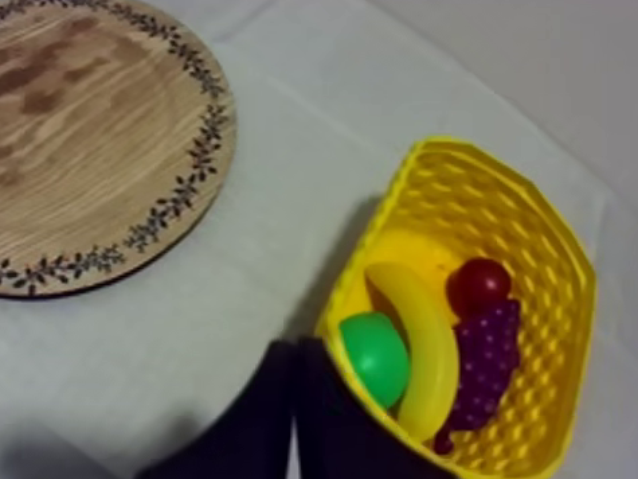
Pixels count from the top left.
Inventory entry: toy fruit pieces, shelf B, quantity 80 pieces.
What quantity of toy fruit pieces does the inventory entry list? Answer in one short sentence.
The entry lists 80 pieces.
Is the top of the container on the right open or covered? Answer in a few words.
Open at the top
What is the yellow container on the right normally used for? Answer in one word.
Storage
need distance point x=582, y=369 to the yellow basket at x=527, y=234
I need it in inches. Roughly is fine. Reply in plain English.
They're about 5 inches apart.
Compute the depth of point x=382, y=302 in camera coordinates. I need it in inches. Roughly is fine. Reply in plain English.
Point x=382, y=302 sits about 14 inches away.
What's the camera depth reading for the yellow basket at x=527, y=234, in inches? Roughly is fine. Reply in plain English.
Close to 15 inches.
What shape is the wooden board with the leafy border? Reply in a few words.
Round and flat
